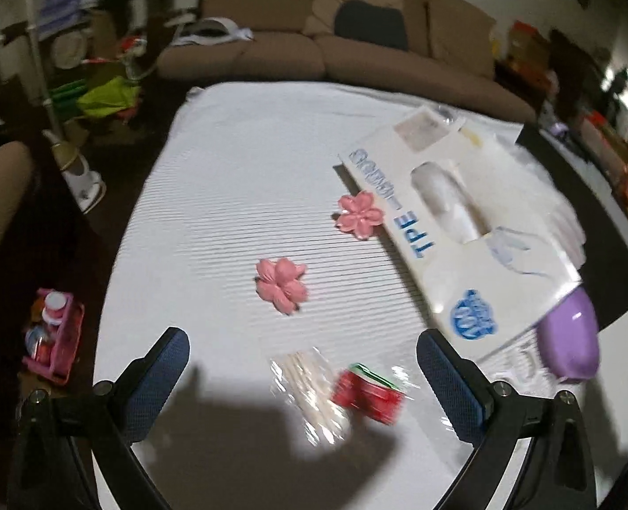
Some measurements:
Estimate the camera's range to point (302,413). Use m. 0.157 metres.
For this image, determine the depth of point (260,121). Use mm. About 359 millimetres.
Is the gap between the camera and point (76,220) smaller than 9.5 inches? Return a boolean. false
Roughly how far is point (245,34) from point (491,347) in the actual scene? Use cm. Roughly 118.3 centimetres.
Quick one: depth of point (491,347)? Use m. Point (491,347) sits about 0.165 metres away.
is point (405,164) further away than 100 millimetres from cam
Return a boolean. true
